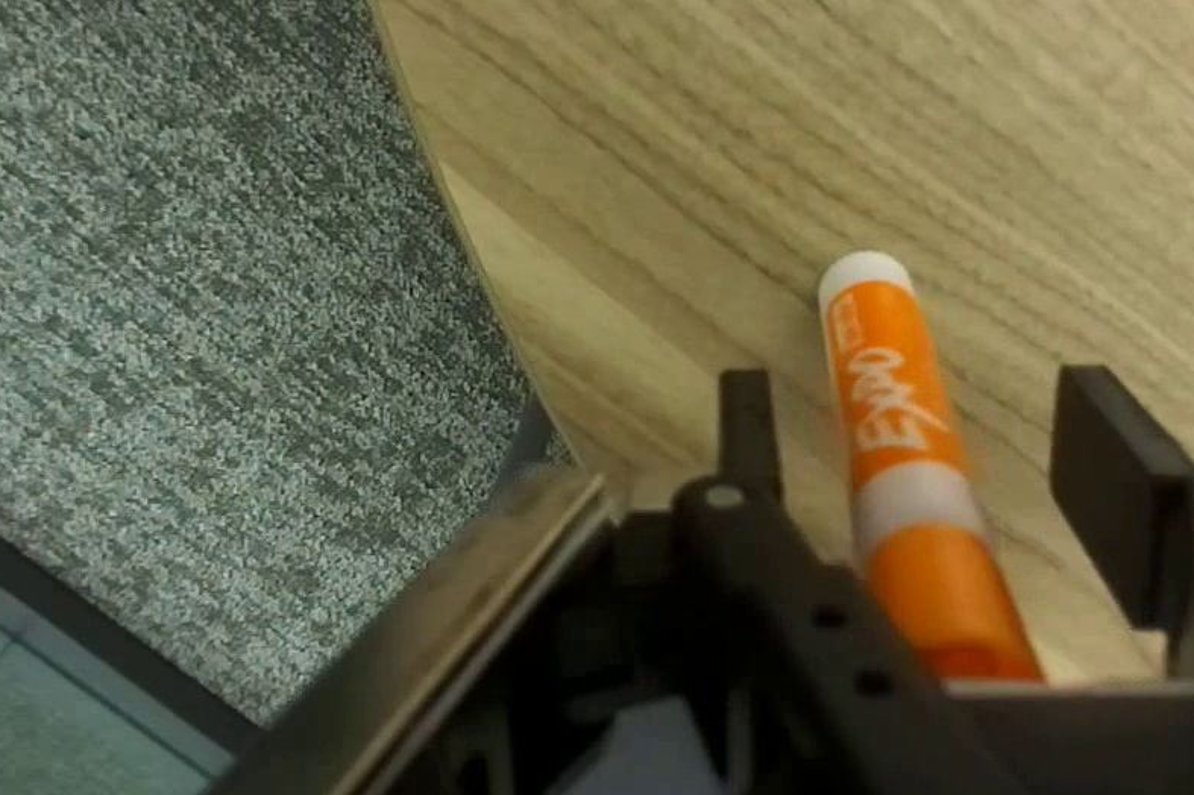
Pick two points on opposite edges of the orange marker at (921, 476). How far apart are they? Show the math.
True size ≈ 1.7 cm
Edge pixels: (850, 500), (965, 462)
Apparent size = √((965 - 850)² + (500 - 462)²) = 121 px
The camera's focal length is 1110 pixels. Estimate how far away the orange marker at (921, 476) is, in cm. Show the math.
Depth = focal length · true size / apparent size = 1110 · 1.7 / 121 = 15.6 cm
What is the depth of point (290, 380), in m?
1.06
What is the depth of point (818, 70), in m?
0.20
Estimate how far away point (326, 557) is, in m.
1.13
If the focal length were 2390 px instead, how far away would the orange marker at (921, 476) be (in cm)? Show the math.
Depth = focal length · true size / apparent size = 2390 · 1.7 / 121 = 33.6 cm
